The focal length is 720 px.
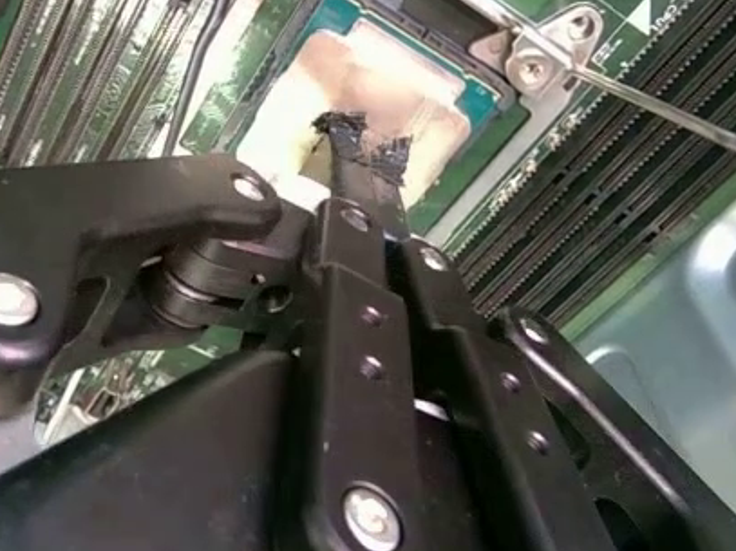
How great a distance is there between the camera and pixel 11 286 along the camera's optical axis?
6.8 cm

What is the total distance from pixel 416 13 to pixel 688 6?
0.057m

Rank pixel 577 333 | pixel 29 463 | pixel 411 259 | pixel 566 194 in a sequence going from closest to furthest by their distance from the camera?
pixel 29 463, pixel 411 259, pixel 566 194, pixel 577 333

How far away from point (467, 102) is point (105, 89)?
0.082m

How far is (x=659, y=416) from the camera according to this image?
0.179 meters

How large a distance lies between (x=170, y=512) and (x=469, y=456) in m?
0.041

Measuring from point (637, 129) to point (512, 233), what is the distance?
3.8cm

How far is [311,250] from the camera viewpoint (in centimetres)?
11.1

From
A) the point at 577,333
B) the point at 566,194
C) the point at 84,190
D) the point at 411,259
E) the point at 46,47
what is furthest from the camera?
the point at 577,333

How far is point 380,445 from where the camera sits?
0.073m

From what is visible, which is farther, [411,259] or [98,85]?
[98,85]

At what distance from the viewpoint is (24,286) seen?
0.069 meters

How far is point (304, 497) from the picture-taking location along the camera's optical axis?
2.47 inches

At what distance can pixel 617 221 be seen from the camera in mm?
183

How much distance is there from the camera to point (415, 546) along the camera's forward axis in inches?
2.54

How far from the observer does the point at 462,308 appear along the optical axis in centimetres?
12.3

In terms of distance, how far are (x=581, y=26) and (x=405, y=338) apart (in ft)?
0.314

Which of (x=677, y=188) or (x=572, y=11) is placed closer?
(x=572, y=11)

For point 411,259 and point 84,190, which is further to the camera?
point 411,259

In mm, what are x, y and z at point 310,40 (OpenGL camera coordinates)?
(-12, 49, -146)

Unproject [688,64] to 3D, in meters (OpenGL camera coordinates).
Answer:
(0.070, 0.047, -0.162)

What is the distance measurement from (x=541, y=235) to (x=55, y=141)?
122mm

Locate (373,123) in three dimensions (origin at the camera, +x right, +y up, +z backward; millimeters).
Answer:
(1, 34, -160)
